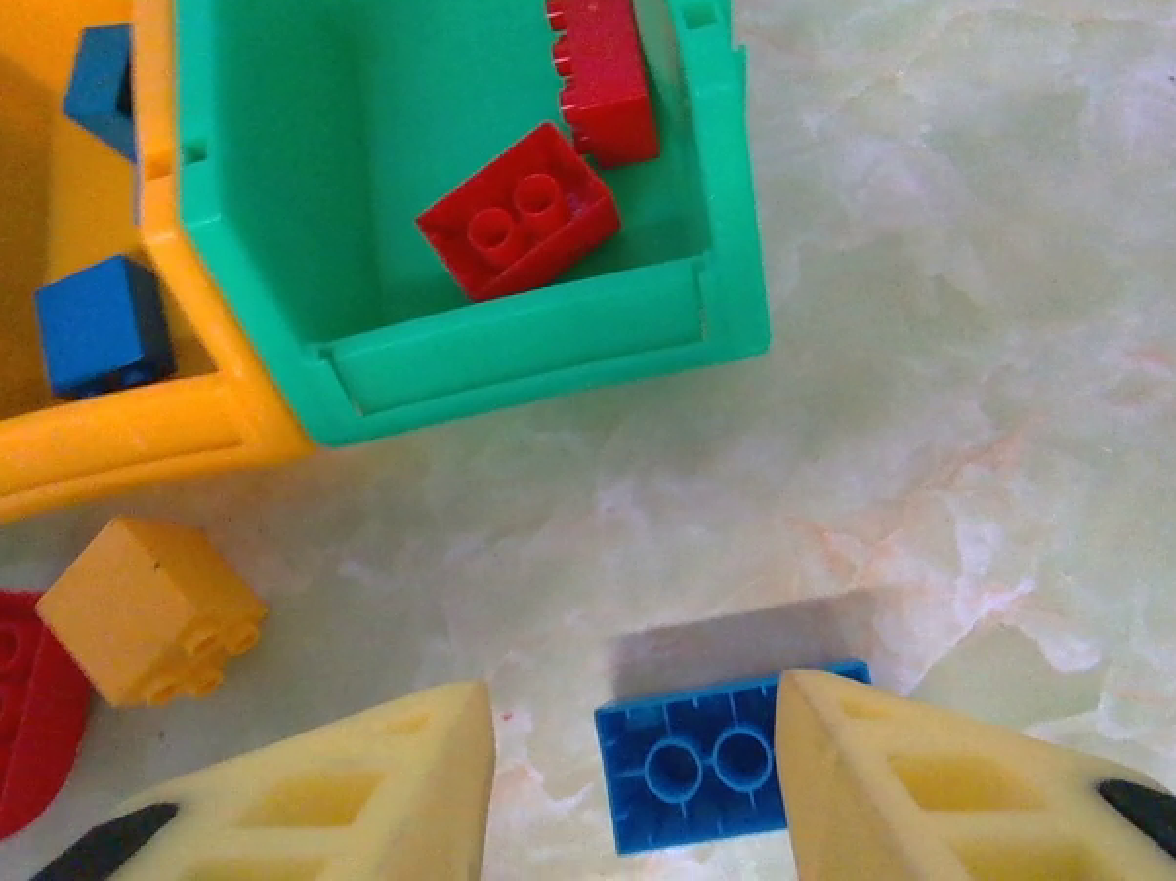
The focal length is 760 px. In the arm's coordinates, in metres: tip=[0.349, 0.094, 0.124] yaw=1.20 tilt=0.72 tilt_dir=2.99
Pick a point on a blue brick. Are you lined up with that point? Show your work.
Blue brick: pixel (696, 782)
Where the gripper would land if lowered vertically: (712, 662)
Error right in the image: about -0.003 m
Error up in the image: about -0.025 m
Image right, in the arm's axes = (cos(yaw), sin(yaw)) = (cos(1.20), sin(1.20)) = (0.362, 0.932)
Image up, in the arm's axes = (-sin(yaw), cos(yaw)) = (-0.932, 0.362)
Move = error right * image right + error up * image up = -0.003 * (0.362, 0.932) + (-0.025) * (-0.932, 0.362) = (0.022, -0.012) m
Goal = tip + move = (0.349, 0.094) + (0.022, -0.012) = (0.371, 0.082) m
Distance to move = sqrt(0.022^2 + (-0.012)^2) = 0.025 m
Lined up (within 0.02 m)? 0.025 >= 0.02, so no
